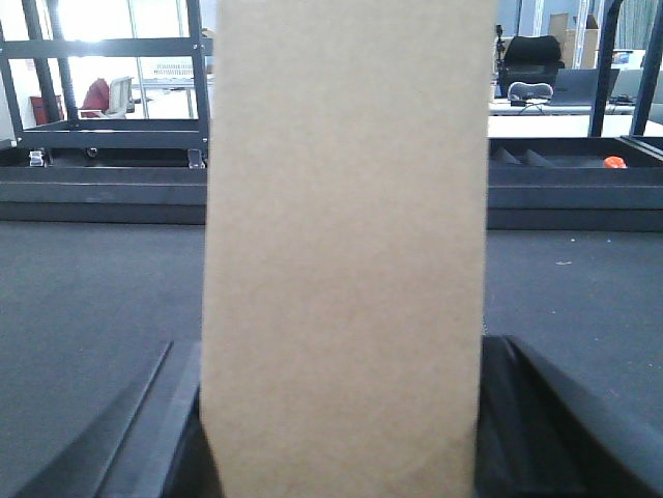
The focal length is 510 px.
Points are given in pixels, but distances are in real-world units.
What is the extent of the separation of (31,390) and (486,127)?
1.975ft

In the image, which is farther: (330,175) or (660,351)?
(660,351)

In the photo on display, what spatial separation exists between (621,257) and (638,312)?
179 mm

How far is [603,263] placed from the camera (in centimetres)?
79.3

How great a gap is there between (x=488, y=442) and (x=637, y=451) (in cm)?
2.1

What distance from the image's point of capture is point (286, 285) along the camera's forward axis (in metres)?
0.087

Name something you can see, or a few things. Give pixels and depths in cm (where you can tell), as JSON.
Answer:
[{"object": "office chair", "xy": [529, 55]}, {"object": "plain tan cardboard box", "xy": [347, 208], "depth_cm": 8.7}, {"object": "dark-framed rack", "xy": [115, 94]}, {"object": "dark grey woven conveyor", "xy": [93, 289], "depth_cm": 76.0}]

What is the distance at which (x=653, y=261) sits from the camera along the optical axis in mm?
791

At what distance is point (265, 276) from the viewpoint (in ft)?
0.286

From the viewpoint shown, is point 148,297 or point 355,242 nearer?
point 355,242

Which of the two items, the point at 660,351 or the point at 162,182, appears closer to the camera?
the point at 660,351

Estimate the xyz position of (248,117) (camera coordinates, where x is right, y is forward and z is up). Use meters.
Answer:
(-0.014, 0.087, 0.019)

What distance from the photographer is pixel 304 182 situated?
0.088 meters

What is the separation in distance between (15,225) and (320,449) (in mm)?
1143

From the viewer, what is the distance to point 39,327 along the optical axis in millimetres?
665

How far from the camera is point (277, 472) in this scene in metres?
0.089

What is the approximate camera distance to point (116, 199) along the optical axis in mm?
1007

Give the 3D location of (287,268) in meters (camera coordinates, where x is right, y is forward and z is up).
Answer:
(-0.007, 0.087, -0.006)
